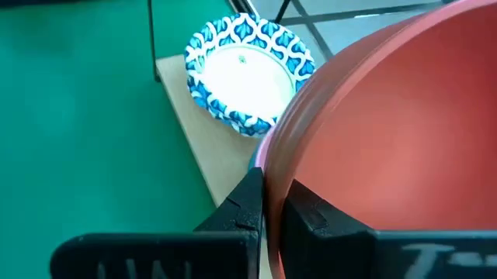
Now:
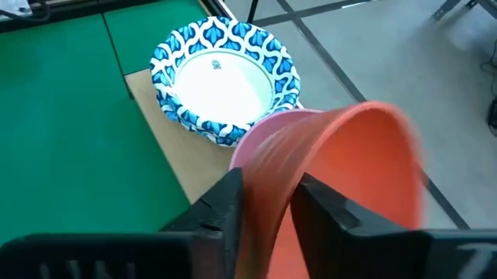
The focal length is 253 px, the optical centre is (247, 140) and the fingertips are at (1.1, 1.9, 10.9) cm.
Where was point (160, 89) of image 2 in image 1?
[193, 76]
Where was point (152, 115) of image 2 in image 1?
[179, 101]
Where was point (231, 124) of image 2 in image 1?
[256, 116]
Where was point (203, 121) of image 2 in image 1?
[231, 110]
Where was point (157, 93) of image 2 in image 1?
[189, 79]
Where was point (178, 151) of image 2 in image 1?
[201, 136]
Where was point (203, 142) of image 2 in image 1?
[226, 130]
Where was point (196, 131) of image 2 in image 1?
[222, 119]
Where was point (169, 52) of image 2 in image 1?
[203, 42]
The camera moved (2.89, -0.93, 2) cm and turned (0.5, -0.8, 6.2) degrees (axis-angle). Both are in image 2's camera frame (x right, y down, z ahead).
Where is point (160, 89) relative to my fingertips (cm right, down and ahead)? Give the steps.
Same point in image 1: (193, 76)
Lens distortion: small
With the camera's turn undone = (193, 76) rotated by (-0.5, 0.8, -6.2) degrees = (190, 85)
Disparity in x = 190 - 160 = 30 px
Pixels from centre = 190 - 247 = -57 px
Depth = (focal length · move right - pixels from centre · move ahead) / disparity = (253 · 2.89 - (-57) · 2) / 30 = (731.17 - (-114)) / 30 = 845.17 / 30 = 28.2 cm
Right of the camera = (x - centre x) · depth / focal length = (160 - 247) · 28.2 / 253 = -9.7 cm
Down from the camera = (y - centre y) · depth / focal length = (89 - 140) · 28.2 / 253 = -5.7 cm
Offset = (right, down, depth) - fingertips = (-9.7, -5.7, 28.2) - (1.1, 1.9, 10.9) = (-10.8, -7.6, 17.3) cm
Between the fingers? no
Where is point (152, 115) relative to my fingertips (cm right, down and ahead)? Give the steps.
Same point in image 1: (179, 101)
Lens distortion: small
With the camera's turn undone = (179, 101) rotated by (-0.5, 0.8, -6.2) degrees = (179, 111)
Disparity in x = 179 - 152 = 27 px
Pixels from centre = 179 - 247 = -68 px
Depth = (focal length · move right - pixels from centre · move ahead) / disparity = (253 · 2.89 - (-68) · 2) / 27 = (731.17 - (-136)) / 27 = 867.17 / 27 = 32.1 cm
Right of the camera = (x - centre x) · depth / focal length = (152 - 247) · 32.1 / 253 = -12.1 cm
Down from the camera = (y - centre y) · depth / focal length = (115 - 140) · 32.1 / 253 = -3.2 cm
Offset = (right, down, depth) - fingertips = (-12.1, -3.2, 32.1) - (1.1, 1.9, 10.9) = (-13.2, -5.1, 21.2) cm
Between the fingers? no
